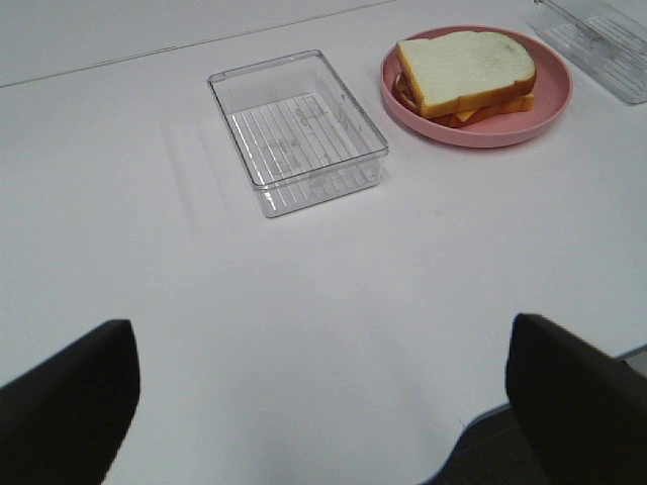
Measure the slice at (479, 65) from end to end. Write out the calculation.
True span ~ 13.7 cm
Edges: (409, 81), (529, 54)
Span in the image = sqrt((529 - 409)**2 + (81 - 54)**2) = 123 px
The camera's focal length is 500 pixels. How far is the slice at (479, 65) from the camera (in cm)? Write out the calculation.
Depth = focal length * true span / span in the image = 500 * 13.7 / 123 = 55.7 cm
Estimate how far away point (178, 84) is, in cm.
62.6
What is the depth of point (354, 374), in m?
0.373
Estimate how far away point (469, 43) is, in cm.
56.7
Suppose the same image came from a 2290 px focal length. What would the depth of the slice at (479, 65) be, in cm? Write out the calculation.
Depth = focal length * true span / span in the image = 2290 * 13.7 / 123 = 255.1 cm
